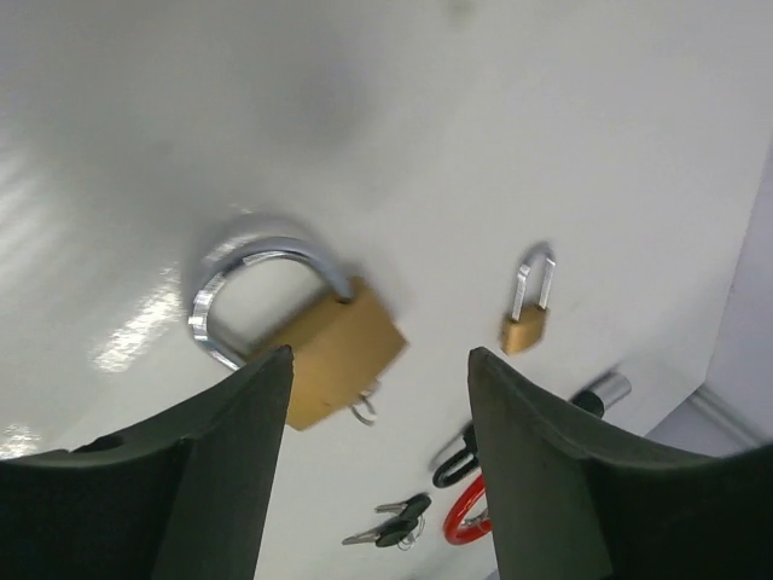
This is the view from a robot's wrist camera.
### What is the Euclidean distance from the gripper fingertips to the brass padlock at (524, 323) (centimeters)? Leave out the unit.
15.6

